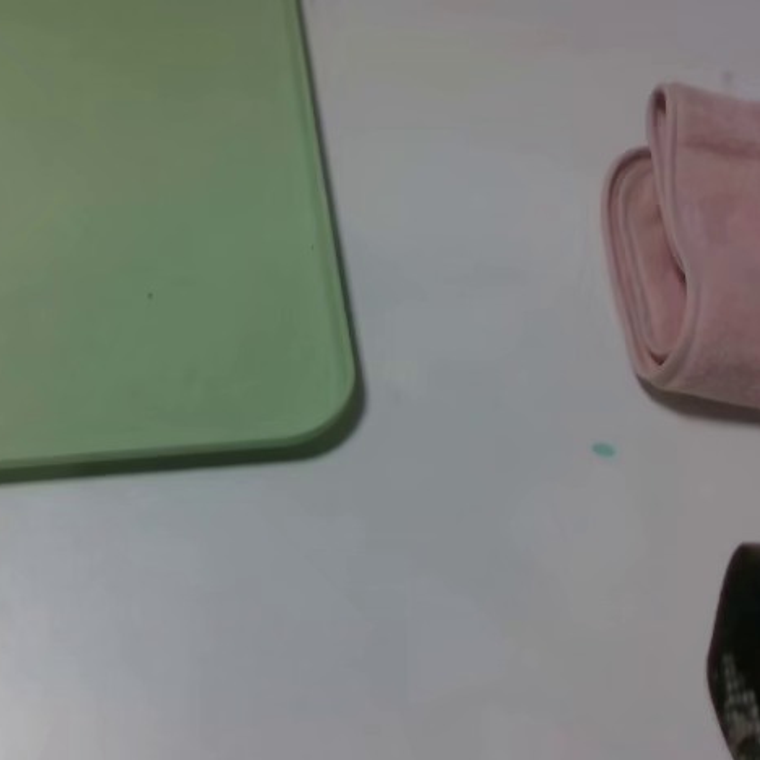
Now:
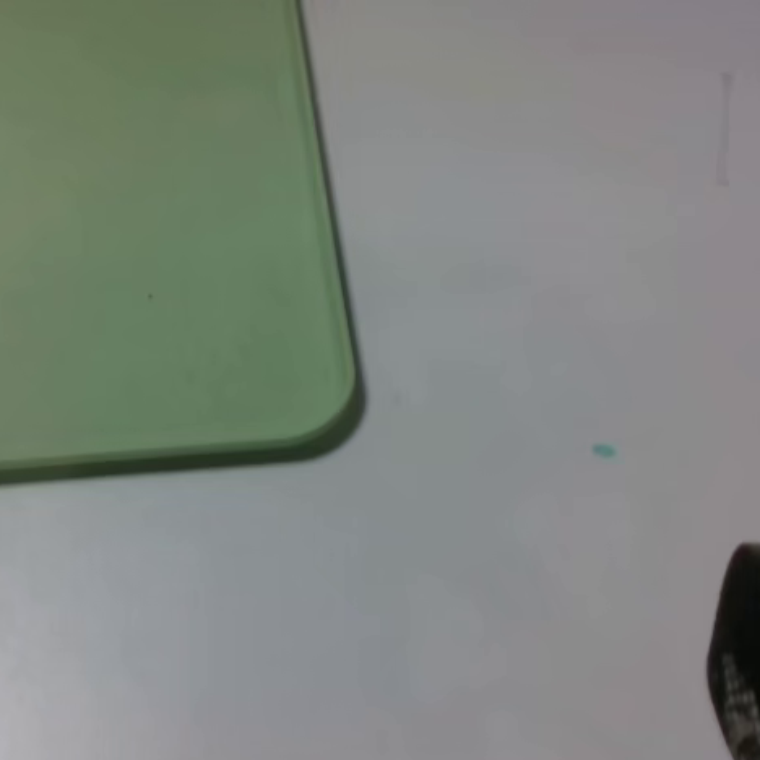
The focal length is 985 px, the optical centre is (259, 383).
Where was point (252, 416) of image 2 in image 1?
[251, 416]
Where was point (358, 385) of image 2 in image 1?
[358, 384]
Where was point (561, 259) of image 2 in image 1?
[561, 257]
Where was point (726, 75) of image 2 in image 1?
[727, 73]
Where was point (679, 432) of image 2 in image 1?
[679, 432]
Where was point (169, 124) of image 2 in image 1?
[169, 122]
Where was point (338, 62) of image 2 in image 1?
[338, 60]
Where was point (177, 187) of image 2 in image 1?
[177, 186]
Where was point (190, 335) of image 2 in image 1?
[190, 334]
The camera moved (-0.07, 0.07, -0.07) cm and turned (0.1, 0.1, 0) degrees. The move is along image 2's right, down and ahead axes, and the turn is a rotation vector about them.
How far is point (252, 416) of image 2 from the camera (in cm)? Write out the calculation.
Match in image 1: (251, 416)
Lens distortion: small
Without the rotation = (251, 416) rotated by (-0.1, -0.1, 0) degrees = (249, 418)
Disparity in x = 249 − 252 = -3 px, too small to triangulate
Estimated depth ≈ 41.0 cm
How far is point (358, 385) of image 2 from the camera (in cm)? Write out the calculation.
Match in image 1: (358, 384)
Lens distortion: small
Without the rotation = (358, 384) rotated by (-0.1, -0.1, 0) degrees = (356, 386)
Disparity in x = 356 − 358 = -2 px, too small to triangulate
Estimated depth ≈ 42.0 cm
